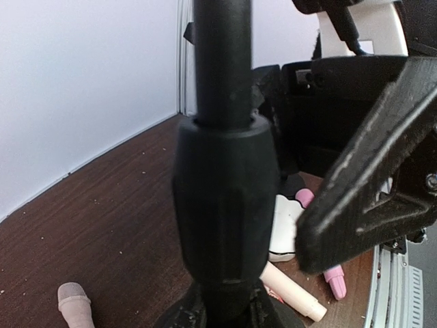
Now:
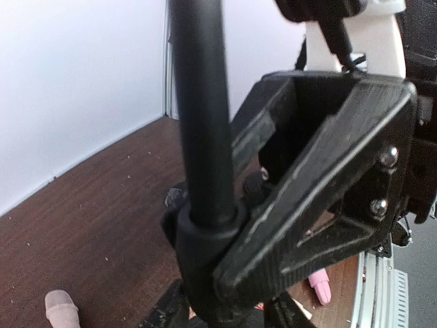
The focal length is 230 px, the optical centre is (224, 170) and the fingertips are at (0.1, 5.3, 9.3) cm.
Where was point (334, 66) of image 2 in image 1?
[345, 52]
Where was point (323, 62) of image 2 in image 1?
[336, 50]
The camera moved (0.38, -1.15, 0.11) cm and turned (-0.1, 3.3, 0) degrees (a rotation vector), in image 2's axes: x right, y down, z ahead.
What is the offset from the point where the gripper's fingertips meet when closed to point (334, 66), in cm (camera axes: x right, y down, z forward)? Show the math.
Same point in image 1: (345, 52)
Lens distortion: too large to triangulate
Depth ~ 8.9 cm
Right of the camera ~ 5.0 cm
Down from the camera ~ -4.7 cm
Offset = (right, down, depth) - fingertips = (5.0, -4.7, 8.9) - (0.1, 5.3, 9.3) = (4.9, -10.0, -0.4) cm
If I closed now, would that point be between the fingertips? no
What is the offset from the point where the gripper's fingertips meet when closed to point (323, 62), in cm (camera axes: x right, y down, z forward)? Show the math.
Same point in image 1: (336, 50)
Lens distortion: too large to triangulate
Depth ~ 9.2 cm
Right of the camera ~ 4.6 cm
Down from the camera ~ -5.0 cm
Offset = (right, down, depth) - fingertips = (4.6, -5.0, 9.2) - (0.1, 5.3, 9.3) = (4.5, -10.3, -0.1) cm
If I closed now, would that point be between the fingertips? no
